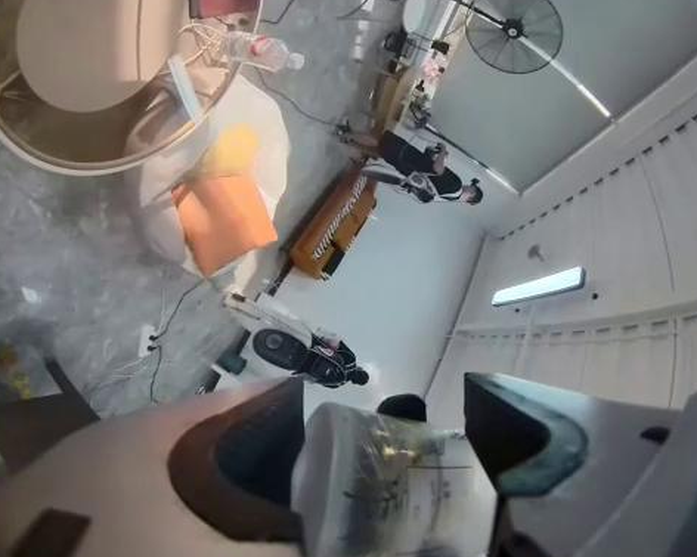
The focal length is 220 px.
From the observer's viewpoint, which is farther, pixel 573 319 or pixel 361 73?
pixel 361 73

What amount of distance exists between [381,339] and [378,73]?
11.264 ft

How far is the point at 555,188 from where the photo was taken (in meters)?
2.093

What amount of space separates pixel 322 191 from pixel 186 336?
7.487 ft

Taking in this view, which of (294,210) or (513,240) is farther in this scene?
(513,240)

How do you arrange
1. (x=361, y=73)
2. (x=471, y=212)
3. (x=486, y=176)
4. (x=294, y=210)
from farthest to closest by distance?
(x=471, y=212)
(x=486, y=176)
(x=294, y=210)
(x=361, y=73)

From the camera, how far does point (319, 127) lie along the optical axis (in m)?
1.847

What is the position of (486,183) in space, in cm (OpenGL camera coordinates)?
(213.4, 149.2, -290.0)

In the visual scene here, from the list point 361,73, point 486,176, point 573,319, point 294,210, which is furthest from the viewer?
point 486,176

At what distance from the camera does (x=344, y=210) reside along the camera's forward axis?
2.957 m

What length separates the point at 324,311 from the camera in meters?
3.119

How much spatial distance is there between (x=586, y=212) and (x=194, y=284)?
3.949 metres

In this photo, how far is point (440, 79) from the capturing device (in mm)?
2032

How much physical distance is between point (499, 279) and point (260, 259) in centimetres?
324.7

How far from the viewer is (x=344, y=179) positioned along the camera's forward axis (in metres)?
2.889

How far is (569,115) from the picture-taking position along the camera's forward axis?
4.629 feet

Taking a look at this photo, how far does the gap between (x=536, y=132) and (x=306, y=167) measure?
9.350ft

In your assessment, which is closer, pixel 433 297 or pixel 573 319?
pixel 573 319

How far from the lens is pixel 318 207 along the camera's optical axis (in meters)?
3.045

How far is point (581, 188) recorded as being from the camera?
70.43 inches

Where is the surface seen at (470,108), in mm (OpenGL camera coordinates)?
(1505, 2216, -2154)

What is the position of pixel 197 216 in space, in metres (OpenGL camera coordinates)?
(-0.610, 0.236, -0.813)

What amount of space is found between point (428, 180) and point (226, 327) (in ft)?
8.687
